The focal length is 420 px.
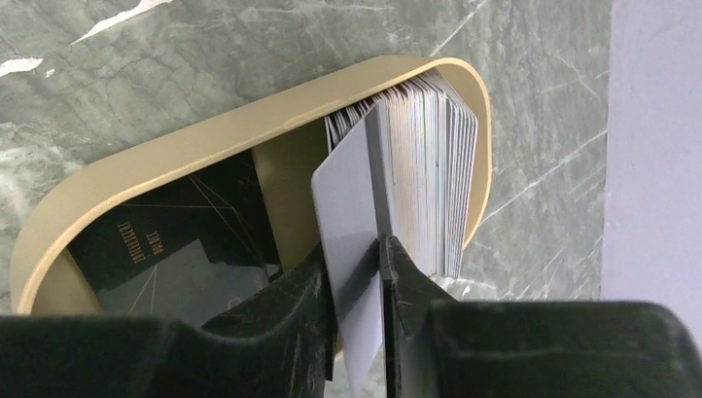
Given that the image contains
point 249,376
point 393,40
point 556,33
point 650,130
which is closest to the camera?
point 249,376

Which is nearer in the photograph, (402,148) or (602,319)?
(602,319)

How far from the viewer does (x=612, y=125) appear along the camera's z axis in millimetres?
424

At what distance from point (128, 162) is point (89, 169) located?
0.044 ft

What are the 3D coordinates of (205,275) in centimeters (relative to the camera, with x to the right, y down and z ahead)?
(-5.4, 2.9, 16.2)

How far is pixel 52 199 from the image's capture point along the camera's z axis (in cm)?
12.1

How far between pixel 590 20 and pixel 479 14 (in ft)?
0.526

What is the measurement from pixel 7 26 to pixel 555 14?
312 millimetres

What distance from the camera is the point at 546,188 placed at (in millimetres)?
368

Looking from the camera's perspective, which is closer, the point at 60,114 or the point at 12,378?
the point at 12,378

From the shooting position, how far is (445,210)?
18.1cm

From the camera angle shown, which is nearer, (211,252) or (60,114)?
(60,114)

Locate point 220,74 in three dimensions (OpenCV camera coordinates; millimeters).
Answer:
(-47, -45, 155)

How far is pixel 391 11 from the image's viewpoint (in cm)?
19.7

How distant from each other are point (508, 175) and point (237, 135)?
242mm

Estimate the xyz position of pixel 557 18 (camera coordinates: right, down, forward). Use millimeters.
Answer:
(152, -133, 297)

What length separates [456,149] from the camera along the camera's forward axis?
17.2cm

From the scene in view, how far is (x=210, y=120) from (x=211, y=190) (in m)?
0.025

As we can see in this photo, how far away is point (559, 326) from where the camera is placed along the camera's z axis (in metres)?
0.031

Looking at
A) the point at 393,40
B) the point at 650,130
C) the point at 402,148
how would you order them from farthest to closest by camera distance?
the point at 650,130 → the point at 393,40 → the point at 402,148

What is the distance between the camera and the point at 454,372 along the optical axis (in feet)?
0.099

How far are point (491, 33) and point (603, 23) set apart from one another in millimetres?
173

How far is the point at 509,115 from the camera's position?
0.293 m
